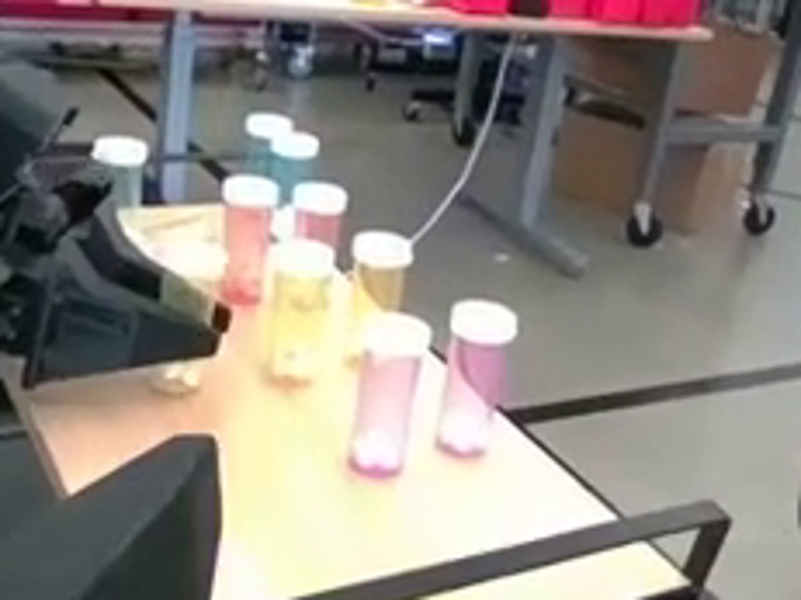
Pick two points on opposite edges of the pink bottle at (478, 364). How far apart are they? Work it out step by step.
Real span ≈ 6.6 cm
Endpoints: (467, 457), (486, 302)
Span in pixels = √((486 − 467)² + (457 − 302)²) = 156 px
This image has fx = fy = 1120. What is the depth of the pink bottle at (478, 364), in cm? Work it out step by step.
Distance = focal length × real span / span in pixels = 1120 × 6.6 / 156 = 47.4 cm
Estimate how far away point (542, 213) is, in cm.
379.6
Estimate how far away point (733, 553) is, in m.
2.19
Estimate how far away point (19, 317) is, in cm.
43.4
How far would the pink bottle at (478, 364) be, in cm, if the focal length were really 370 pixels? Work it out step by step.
Distance = focal length × real span / span in pixels = 370 × 6.6 / 156 = 15.7 cm
